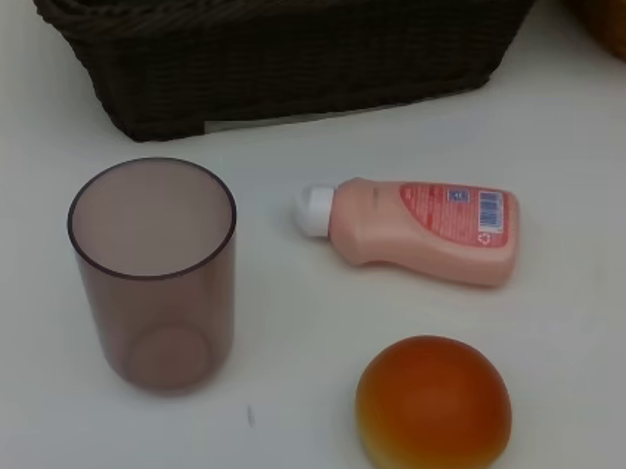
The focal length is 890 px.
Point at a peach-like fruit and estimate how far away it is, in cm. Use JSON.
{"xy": [434, 412], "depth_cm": 37.5}
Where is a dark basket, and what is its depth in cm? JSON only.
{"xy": [291, 44], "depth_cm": 48.2}
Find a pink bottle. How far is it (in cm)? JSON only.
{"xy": [424, 230], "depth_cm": 45.0}
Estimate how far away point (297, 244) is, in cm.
48.6
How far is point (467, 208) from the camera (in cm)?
45.2
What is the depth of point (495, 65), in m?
0.538
